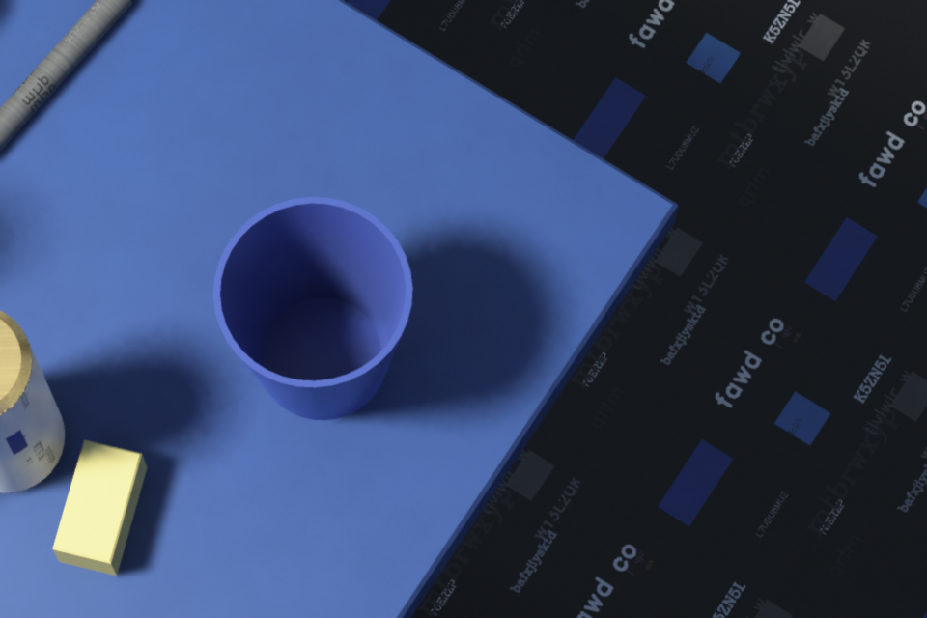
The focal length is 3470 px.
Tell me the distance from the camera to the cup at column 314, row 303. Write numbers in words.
one hundred sixty-two centimetres
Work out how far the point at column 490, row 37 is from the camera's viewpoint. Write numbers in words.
two hundred forty-eight centimetres
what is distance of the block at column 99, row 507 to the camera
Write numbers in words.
one hundred fifty-seven centimetres
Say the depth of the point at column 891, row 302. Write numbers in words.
two hundred forty-three centimetres
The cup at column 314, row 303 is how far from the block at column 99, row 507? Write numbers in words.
fourteen centimetres
